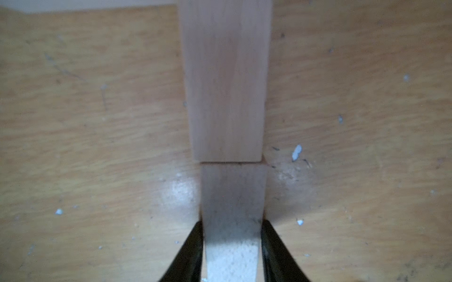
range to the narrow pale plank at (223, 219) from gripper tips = 1.4 cm
